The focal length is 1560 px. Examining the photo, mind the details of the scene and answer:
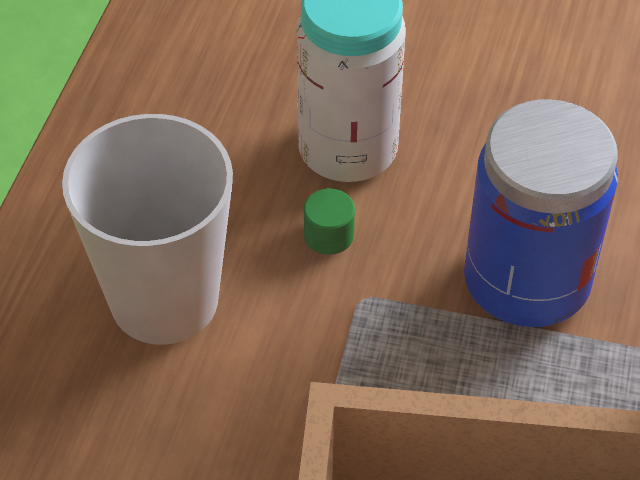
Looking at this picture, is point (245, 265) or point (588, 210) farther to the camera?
point (245, 265)

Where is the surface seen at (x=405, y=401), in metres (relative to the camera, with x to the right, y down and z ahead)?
(0.038, 0.072, 0.698)

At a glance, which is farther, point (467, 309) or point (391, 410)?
point (467, 309)

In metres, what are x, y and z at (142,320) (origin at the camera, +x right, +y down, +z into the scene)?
(-0.095, 0.043, 0.837)

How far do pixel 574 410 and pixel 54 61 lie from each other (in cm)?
142.4

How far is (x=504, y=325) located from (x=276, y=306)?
127mm

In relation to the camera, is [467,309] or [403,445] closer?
[403,445]

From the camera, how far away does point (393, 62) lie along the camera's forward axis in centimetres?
85.6

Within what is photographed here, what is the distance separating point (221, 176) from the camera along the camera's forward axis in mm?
811

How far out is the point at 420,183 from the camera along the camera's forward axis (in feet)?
3.050

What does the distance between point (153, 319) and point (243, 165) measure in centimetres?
14.2

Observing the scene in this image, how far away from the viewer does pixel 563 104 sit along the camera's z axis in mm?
808

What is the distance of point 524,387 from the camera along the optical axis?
2.764 ft

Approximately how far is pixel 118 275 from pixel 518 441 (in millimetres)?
226

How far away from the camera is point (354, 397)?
69.9 cm

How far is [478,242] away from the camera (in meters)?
0.832

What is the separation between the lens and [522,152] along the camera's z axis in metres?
0.789
